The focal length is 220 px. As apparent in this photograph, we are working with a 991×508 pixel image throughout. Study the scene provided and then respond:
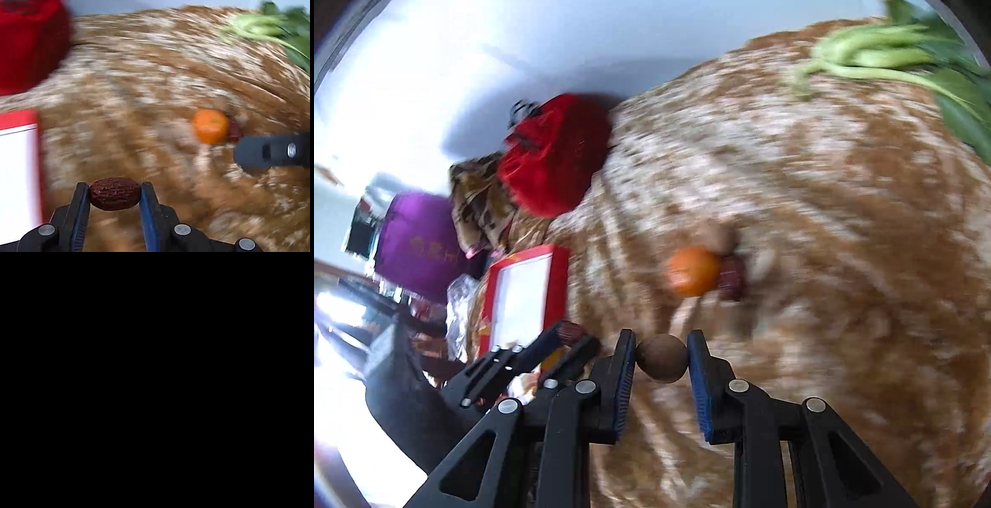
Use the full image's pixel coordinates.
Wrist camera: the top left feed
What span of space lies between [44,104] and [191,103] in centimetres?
15.9

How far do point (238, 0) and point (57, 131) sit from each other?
38.9cm

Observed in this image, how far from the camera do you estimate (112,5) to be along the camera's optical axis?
12.49 inches

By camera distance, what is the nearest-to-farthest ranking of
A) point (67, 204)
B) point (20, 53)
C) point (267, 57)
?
point (67, 204), point (20, 53), point (267, 57)

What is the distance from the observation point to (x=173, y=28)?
302 millimetres

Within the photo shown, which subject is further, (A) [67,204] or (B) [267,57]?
(B) [267,57]

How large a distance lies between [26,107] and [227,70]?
0.245m

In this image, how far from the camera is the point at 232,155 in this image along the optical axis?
0.210 m

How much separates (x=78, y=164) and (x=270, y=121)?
0.217m

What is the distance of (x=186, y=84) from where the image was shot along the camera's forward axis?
244mm

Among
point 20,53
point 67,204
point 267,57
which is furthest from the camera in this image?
point 267,57

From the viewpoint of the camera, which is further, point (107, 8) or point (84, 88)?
point (107, 8)

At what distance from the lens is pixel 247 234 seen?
15.9cm

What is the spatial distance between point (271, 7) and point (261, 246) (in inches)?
15.67

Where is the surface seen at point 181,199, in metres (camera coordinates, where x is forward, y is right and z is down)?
(0.179, 0.024, 0.063)

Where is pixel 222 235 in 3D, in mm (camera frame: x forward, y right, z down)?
(159, 60, 90)

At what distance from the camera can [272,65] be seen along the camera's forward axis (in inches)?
11.21

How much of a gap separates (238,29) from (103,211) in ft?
1.073

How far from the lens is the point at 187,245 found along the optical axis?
0.071 metres

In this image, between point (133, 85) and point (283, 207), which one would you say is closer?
point (283, 207)

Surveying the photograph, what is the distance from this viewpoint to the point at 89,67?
9.40 inches

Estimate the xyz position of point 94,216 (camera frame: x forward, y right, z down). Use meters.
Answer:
(0.153, -0.046, 0.071)

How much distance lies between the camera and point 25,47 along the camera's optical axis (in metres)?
0.183
